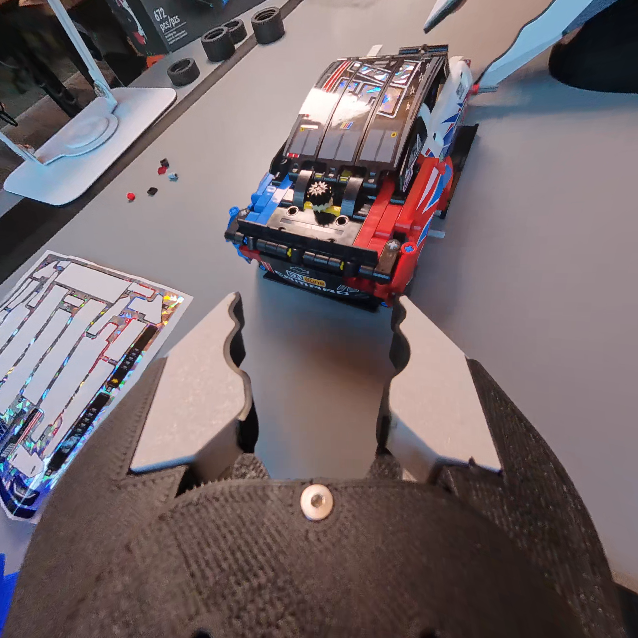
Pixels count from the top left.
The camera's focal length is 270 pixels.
1. Between the point at x=597, y=64 and the point at x=66, y=525, how far is it?
a) 4.5 inches
b) 27.8 inches
c) 8.3 inches
d) 15.2 inches
d)
2. Between the point at x=532, y=309 and the point at x=627, y=58, how far is it?
a) 8.6 inches
b) 18.7 inches
c) 40.4 inches
a)
3. Between the point at x=610, y=290 and the point at x=515, y=269, how far is it?
a) 1.8 inches
b) 1.0 inches
a)
